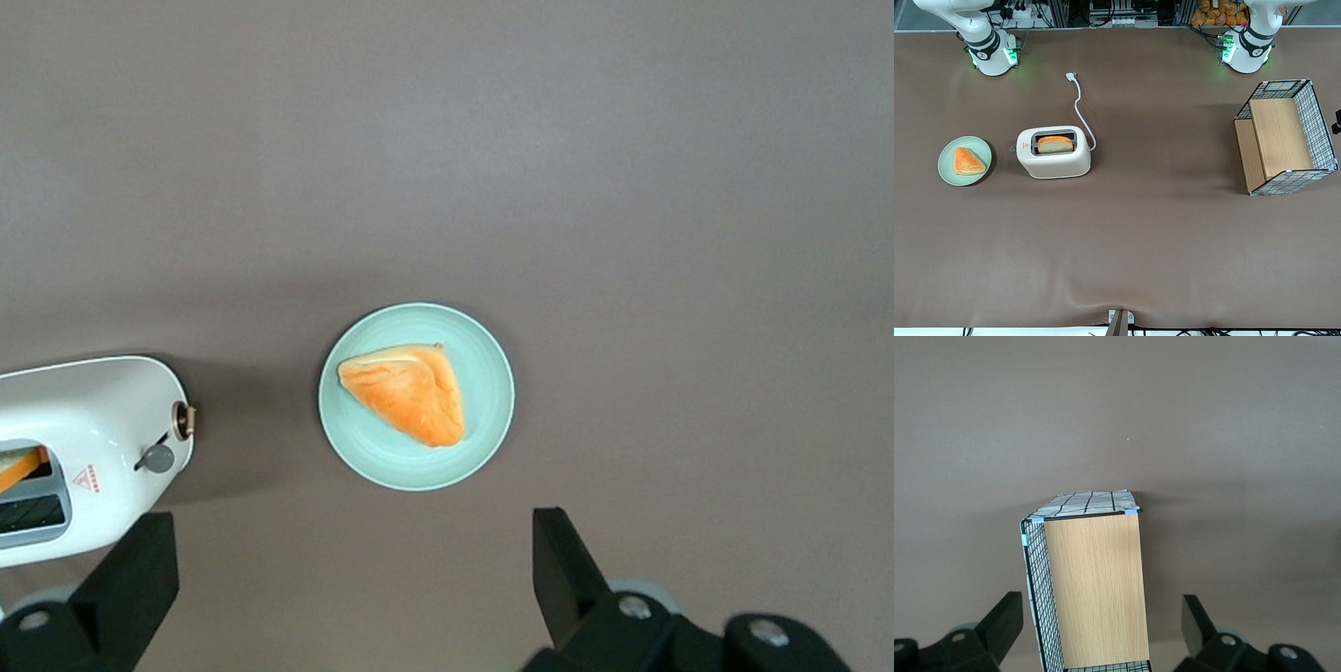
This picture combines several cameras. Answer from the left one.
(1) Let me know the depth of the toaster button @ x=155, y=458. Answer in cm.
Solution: Estimated at 50.2 cm.
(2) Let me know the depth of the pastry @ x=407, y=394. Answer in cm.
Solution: Estimated at 59.2 cm.
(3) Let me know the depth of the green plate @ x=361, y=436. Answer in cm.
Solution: Estimated at 63.7 cm.
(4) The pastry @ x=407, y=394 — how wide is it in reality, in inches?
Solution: Something like 3.9 in.
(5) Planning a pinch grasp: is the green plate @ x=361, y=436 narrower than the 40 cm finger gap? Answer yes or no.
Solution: yes
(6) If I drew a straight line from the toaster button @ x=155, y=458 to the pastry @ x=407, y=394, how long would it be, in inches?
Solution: I'd say 9.2 in.
